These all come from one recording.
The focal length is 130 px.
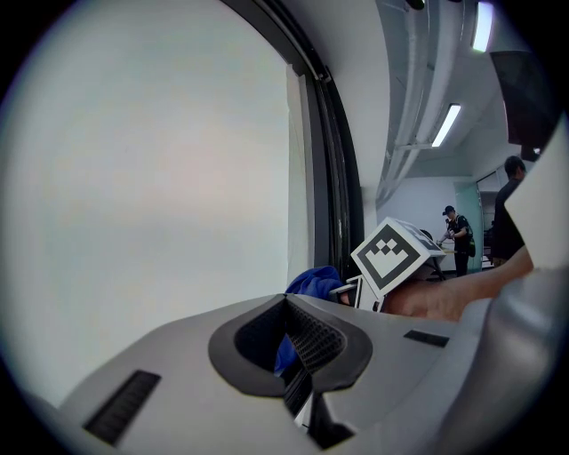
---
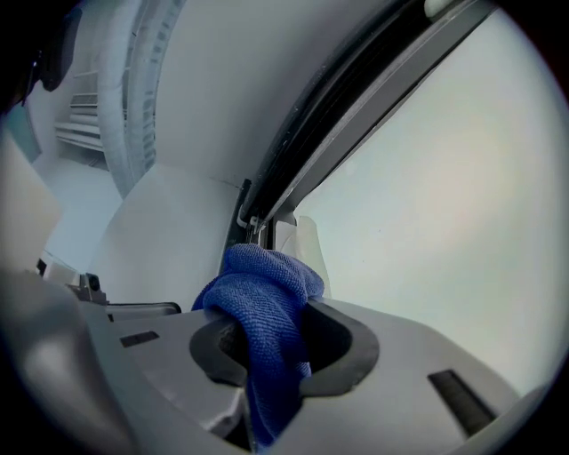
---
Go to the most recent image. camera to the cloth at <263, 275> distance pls approximately 8.5cm
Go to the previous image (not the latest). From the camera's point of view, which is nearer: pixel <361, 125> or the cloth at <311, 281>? the cloth at <311, 281>
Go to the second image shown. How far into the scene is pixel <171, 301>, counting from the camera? approximately 16.5cm
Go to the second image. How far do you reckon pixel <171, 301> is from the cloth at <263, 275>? approximately 20.8cm
